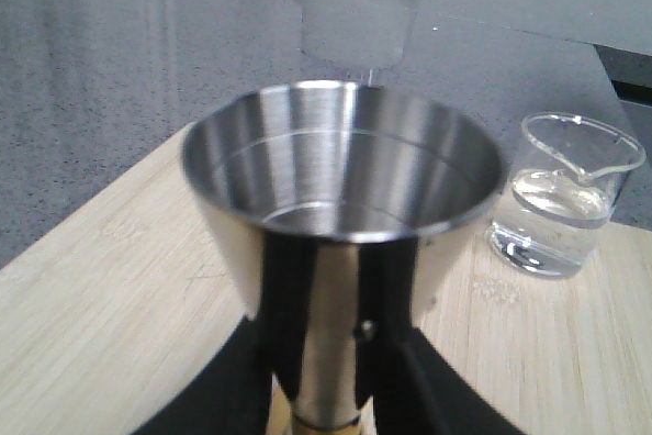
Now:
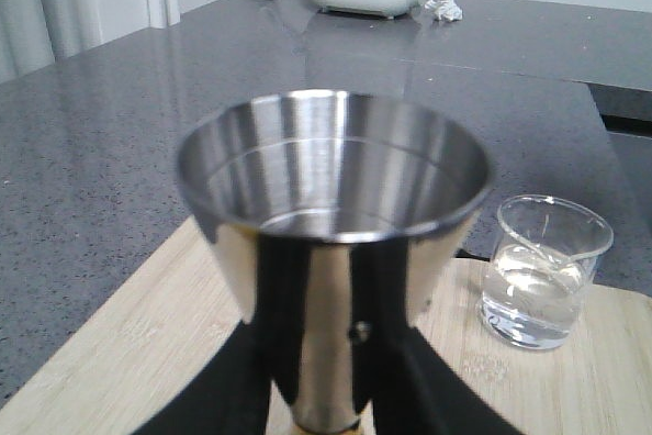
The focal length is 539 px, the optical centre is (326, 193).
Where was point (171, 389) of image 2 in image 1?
[158, 290]
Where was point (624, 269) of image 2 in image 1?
[634, 214]
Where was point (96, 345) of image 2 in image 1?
[75, 242]
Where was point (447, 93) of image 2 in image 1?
[452, 43]
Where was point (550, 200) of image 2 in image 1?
[577, 120]
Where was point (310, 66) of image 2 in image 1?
[308, 9]
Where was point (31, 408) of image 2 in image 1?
out of view
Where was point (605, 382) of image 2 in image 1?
[621, 312]
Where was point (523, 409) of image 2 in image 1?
[536, 331]
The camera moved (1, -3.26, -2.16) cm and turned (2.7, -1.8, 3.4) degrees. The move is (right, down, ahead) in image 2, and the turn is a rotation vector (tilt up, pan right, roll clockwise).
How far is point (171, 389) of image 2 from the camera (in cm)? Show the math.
Match in image 1: (158, 290)
Lens distortion: small
Without the rotation = (158, 290) rotated by (-2.7, 1.8, -3.4) degrees = (182, 325)
Shift in y = 325 - 389 = -64 px
Pixels from centre = 325 - 193 = 132 px
Depth = (focal length · move down - pixels from centre · move ahead) / shift = (539 · (-3.26) - 132 · (-2.16)) / (-64) = (-1757.14 - (-285.12)) / (-64) = -1472.02 / (-64) = 23.0 cm
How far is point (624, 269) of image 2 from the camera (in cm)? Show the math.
Match in image 1: (634, 214)
Lens distortion: small
Without the rotation = (634, 214) rotated by (-2.7, 1.8, -3.4) degrees = (659, 221)
Shift in y = 221 - 269 = -48 px
Pixels from centre = 221 - 193 = 28 px
Depth = (focal length · move down - pixels from centre · move ahead) / shift = (539 · (-3.26) - 28 · (-2.16)) / (-48) = (-1757.14 - (-60.48)) / (-48) = -1696.66 / (-48) = 35.3 cm
